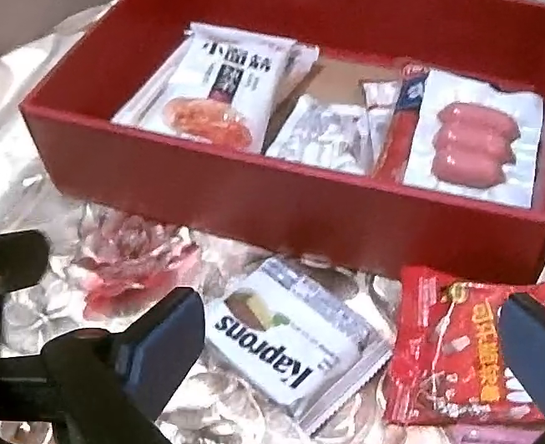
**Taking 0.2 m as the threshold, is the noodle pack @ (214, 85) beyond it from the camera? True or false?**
True

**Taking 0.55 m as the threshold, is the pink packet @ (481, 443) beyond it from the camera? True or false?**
False

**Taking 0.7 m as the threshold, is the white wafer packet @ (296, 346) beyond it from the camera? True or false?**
False

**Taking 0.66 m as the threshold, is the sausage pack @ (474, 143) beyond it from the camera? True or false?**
False

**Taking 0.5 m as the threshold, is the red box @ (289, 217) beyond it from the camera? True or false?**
False

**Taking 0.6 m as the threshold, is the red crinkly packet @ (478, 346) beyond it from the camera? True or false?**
False

